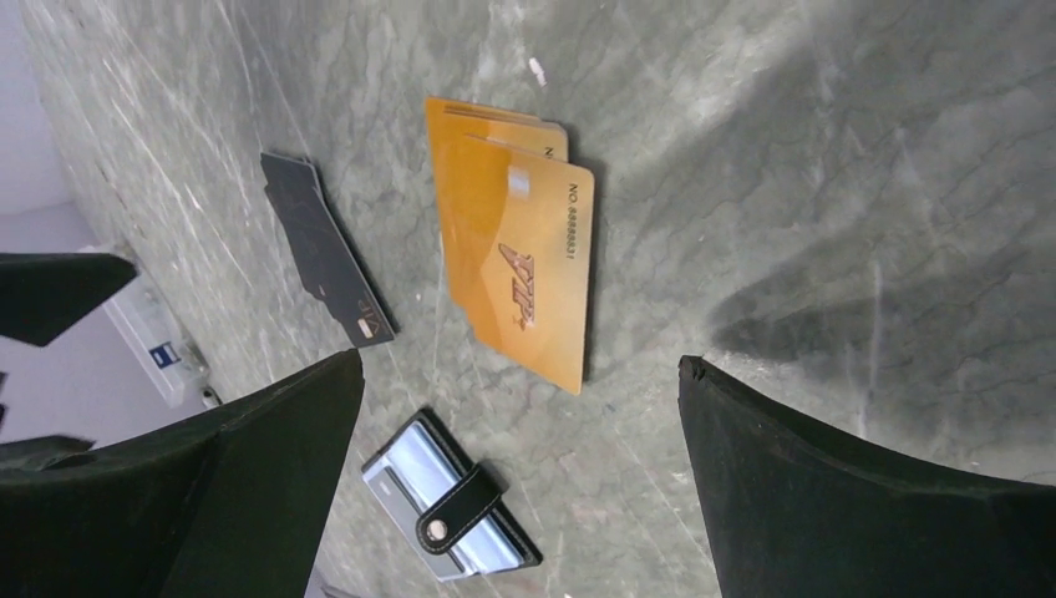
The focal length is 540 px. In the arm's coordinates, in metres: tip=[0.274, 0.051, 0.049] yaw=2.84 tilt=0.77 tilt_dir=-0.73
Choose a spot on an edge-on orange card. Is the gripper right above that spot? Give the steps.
Edge-on orange card: at (522, 193)
Where the gripper would land: (604, 302)
Offset right in the picture ≈ -0.031 m
Offset up in the picture ≈ 0.031 m
Picture right, in the arm's axes = (cos(yaw), sin(yaw)) = (cos(2.84), sin(2.84)) = (-0.955, 0.297)
Picture up, in the arm's axes = (-sin(yaw), cos(yaw)) = (-0.297, -0.955)
Move = offset right × picture right + offset up × picture up = -0.031 × (-0.955, 0.297) + 0.031 × (-0.297, -0.955) = (0.020, -0.039) m
Target = tip + move = (0.274, 0.051) + (0.020, -0.039) = (0.294, 0.012) m
Length of the move = √(0.020² + (-0.039)²) = 0.044 m
Lined up (within 0.02 m)? 0.044 ≥ 0.02, so no
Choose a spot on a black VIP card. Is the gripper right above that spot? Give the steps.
Black VIP card: at (335, 283)
Where the gripper would land: (604, 302)
Offset right in the picture ≈ -0.168 m
Offset up in the picture ≈ -0.058 m (as if seen from straight overhead; perspective puts the point's pixel above the landing spot)
Picture right, in the arm's axes = (cos(yaw), sin(yaw)) = (cos(2.84), sin(2.84)) = (-0.955, 0.297)
Picture up, in the arm's axes = (-sin(yaw), cos(yaw)) = (-0.297, -0.955)
Move = offset right × picture right + offset up × picture up = -0.168 × (-0.955, 0.297) + (-0.058) × (-0.297, -0.955) = (0.178, 0.005) m
Target = tip + move = (0.274, 0.051) + (0.178, 0.005) = (0.452, 0.056) m
Length of the move = √(0.178² + 0.005²) = 0.178 m
Lined up (within 0.02 m)? 0.178 ≥ 0.02, so no
